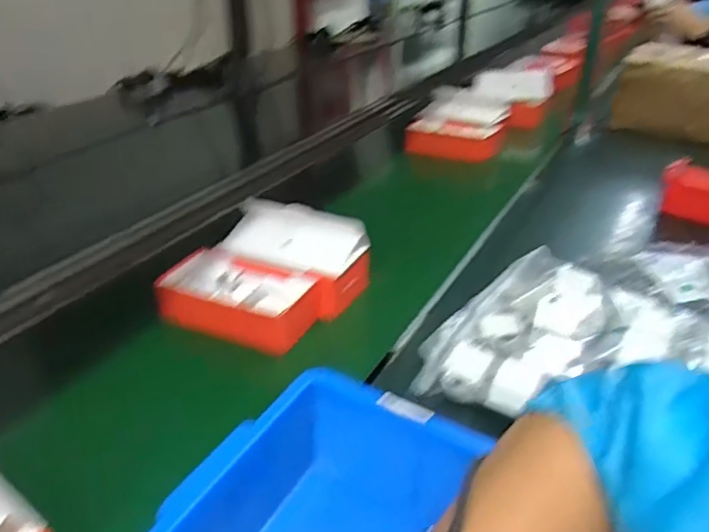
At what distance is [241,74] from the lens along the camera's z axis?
171.3 centimetres

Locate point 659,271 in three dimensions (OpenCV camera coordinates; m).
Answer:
(0.376, 0.007, 0.758)

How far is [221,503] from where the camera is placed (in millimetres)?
391

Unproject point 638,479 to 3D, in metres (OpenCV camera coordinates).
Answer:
(0.119, 0.090, 0.257)

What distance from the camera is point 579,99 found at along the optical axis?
51.78 inches

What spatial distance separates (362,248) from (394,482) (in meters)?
0.338

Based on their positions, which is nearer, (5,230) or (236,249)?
(236,249)

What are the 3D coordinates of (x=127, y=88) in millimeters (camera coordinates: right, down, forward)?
(-651, -508, 1688)

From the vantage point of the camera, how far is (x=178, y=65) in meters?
1.693

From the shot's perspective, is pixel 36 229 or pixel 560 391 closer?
pixel 560 391

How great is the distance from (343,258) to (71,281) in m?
0.362

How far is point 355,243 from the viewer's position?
0.727 meters

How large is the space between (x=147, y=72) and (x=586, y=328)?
1.475 m

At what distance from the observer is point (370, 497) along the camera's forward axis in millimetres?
467

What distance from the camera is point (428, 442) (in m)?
0.448

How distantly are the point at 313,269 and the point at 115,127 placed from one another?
755mm

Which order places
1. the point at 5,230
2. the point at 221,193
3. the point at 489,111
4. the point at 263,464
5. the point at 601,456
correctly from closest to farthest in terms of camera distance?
the point at 601,456, the point at 263,464, the point at 221,193, the point at 5,230, the point at 489,111

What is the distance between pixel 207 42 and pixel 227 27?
0.231ft

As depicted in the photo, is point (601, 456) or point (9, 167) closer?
point (601, 456)

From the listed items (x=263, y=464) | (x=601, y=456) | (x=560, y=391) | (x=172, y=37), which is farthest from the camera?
(x=172, y=37)

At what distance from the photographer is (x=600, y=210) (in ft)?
4.231

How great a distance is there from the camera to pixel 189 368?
770 mm

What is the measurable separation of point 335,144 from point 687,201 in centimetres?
64.9
